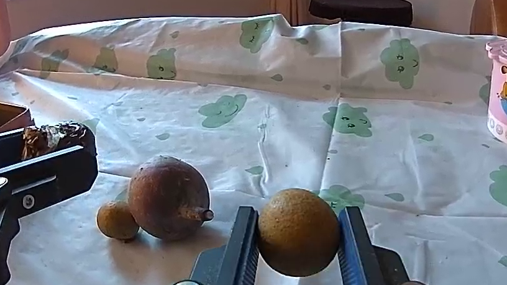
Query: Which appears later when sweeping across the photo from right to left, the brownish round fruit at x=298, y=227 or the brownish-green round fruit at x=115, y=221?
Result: The brownish-green round fruit
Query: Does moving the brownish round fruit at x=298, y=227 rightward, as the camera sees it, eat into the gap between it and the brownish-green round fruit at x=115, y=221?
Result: No
